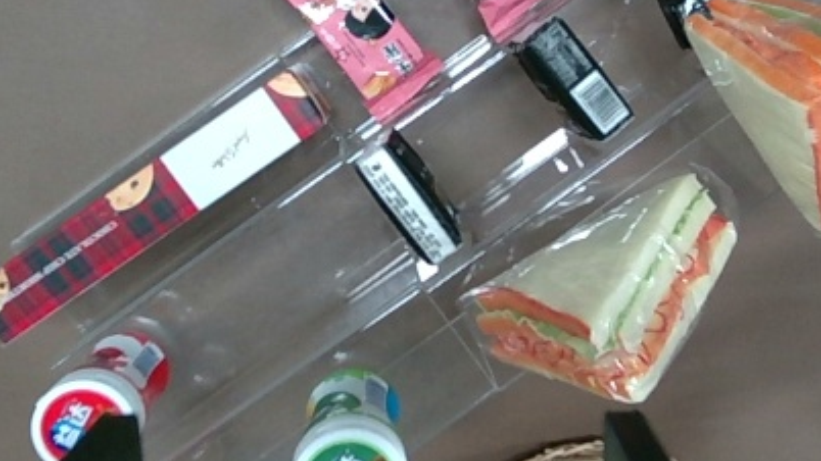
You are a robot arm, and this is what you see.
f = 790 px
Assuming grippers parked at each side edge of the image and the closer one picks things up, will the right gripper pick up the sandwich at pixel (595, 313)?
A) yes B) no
A

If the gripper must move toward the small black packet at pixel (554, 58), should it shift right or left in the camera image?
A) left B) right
B

